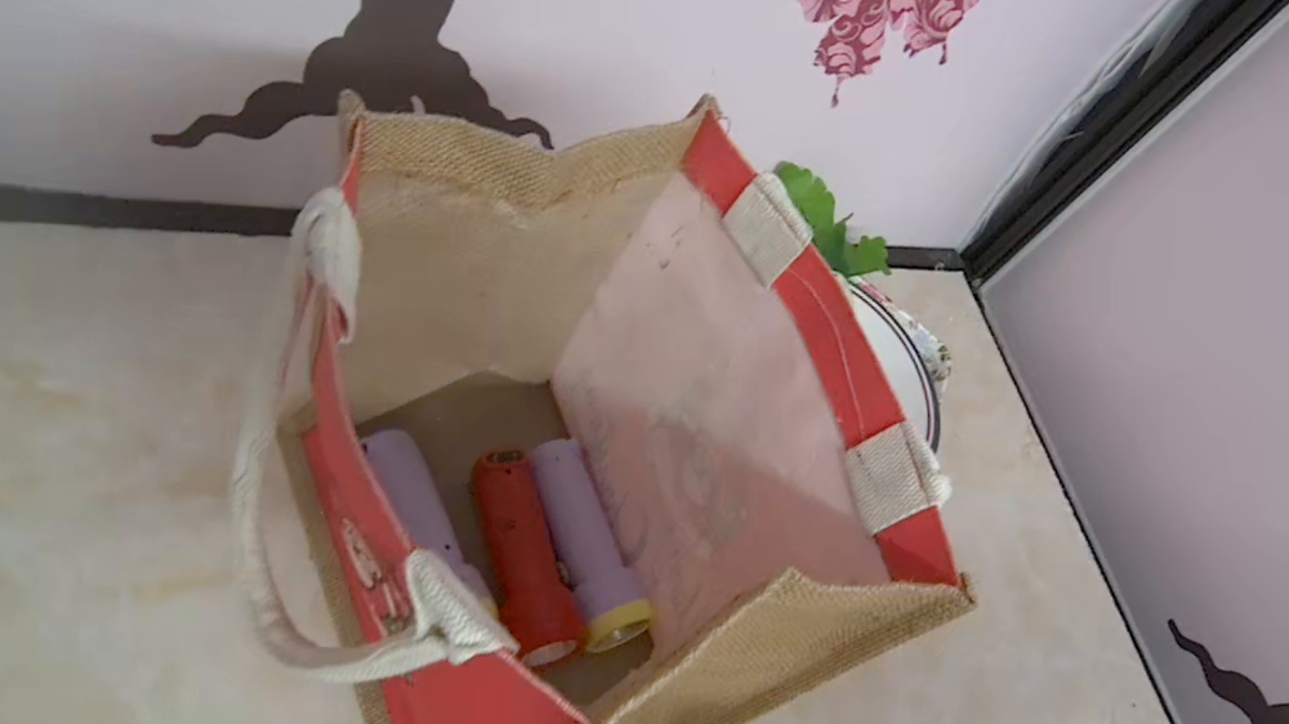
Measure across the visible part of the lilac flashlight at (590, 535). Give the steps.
Physical size ≈ 12.3 cm
Endpoints: (562, 440), (622, 643)
Size in the image = √((622 - 562)² + (643 - 440)²) = 212 px
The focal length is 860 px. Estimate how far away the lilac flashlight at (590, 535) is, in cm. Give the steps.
Distance from the camera = focal length × physical size / size in the image = 860 × 12.3 / 212 = 49.9 cm
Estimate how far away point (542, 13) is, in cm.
54.5
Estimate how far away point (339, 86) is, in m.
0.537
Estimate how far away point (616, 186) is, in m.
0.404
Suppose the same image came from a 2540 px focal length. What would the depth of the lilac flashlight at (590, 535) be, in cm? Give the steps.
Distance from the camera = focal length × physical size / size in the image = 2540 × 12.3 / 212 = 147.4 cm
